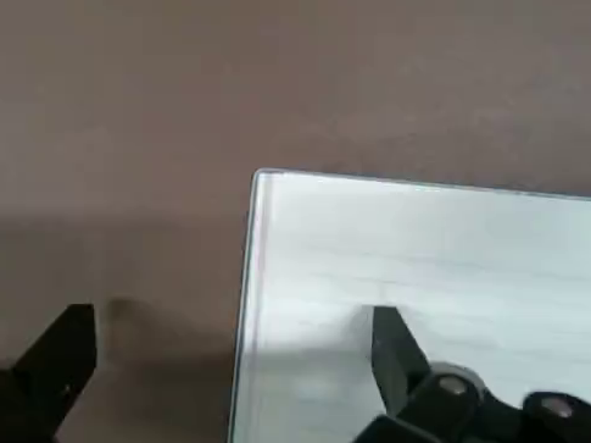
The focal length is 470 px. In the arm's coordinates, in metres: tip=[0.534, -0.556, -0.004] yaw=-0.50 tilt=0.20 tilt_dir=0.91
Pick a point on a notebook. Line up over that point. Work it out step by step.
Notebook: pixel (518, 287)
Spot straight below the gripper: (236, 312)
Gap right in the image ≈ 0.088 m
Gap up in the image ≈ 0.009 m
Image right, in the arm's axes = (cos(yaw), sin(yaw)) = (cos(-0.50), sin(-0.50)) = (0.878, -0.479)
Image up, in the arm's axes = (-sin(yaw), cos(yaw)) = (0.479, 0.878)
Move = gap right · image right + gap up · image up = 0.088 · (0.878, -0.479) + 0.009 · (0.479, 0.878) = (0.082, -0.034) m
Target = tip + move = (0.534, -0.556) + (0.082, -0.034) = (0.616, -0.590) m
Distance to move = √(0.082² + (-0.034)²) = 0.089 m
Lined up already (within 0.02 m)? 0.089 ≥ 0.02, so no
